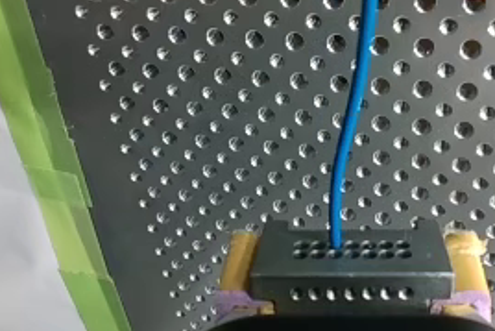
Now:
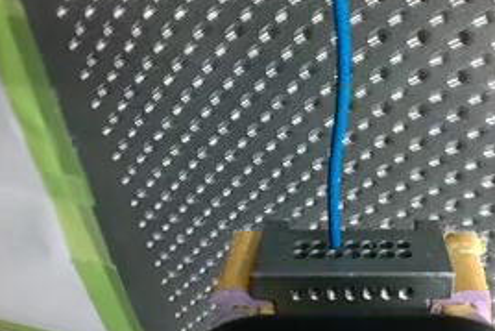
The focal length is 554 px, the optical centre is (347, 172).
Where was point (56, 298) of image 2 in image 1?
[37, 315]
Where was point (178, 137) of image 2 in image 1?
[202, 125]
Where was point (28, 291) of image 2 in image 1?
[4, 307]
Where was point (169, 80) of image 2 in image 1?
[196, 55]
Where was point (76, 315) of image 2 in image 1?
out of view
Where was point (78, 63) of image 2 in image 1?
[83, 35]
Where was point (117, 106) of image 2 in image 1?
[129, 87]
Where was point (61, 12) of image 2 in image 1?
out of view
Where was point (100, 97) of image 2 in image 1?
[109, 76]
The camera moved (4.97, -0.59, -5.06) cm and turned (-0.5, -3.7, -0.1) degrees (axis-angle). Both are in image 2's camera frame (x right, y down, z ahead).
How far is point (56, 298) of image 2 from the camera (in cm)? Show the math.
Same point in image 1: (37, 315)
Lens distortion: small
Without the rotation = (37, 315) rotated by (0.5, 3.7, 0.1) degrees = (83, 305)
Shift in x = 83 − 56 = 27 px
Pixels from centre = 83 − 347 = -264 px
Depth = (focal length × move right − pixels from centre × move ahead) ÷ shift = (554 × 4.97 − (-264) × (-5.06)) ÷ 27 = (2753.38 − 1335.84) ÷ 27 = 1417.54 ÷ 27 = 52.5 cm
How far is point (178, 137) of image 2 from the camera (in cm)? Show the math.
Same point in image 1: (202, 125)
Lens distortion: small
Without the rotation = (202, 125) rotated by (0.5, 3.7, 0.1) degrees = (240, 121)
Shift in x = 240 − 178 = 62 px
Pixels from centre = 240 − 347 = -107 px
Depth = (focal length × move right − pixels from centre × move ahead) ÷ shift = (554 × 4.97 − (-107) × (-5.06)) ÷ 62 = (2753.38 − 541.42) ÷ 62 = 2211.96 ÷ 62 = 35.7 cm
